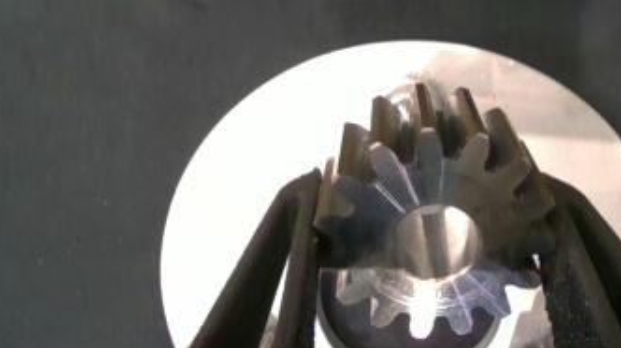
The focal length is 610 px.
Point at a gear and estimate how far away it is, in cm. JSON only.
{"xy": [436, 201], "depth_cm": 10.4}
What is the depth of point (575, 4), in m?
0.15
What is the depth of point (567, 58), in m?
0.15
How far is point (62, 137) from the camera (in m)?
0.17
